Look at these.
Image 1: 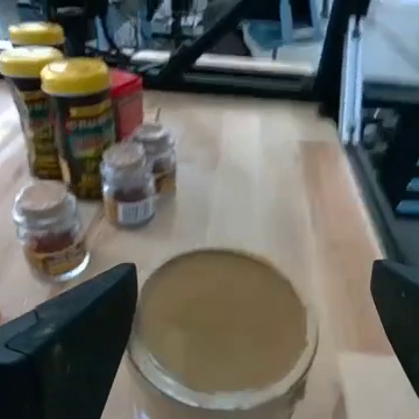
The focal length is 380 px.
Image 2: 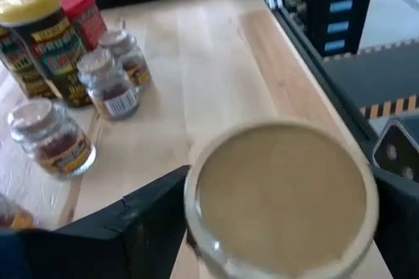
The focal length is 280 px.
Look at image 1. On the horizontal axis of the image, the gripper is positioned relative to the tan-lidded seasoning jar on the right.
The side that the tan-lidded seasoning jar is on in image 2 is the right.
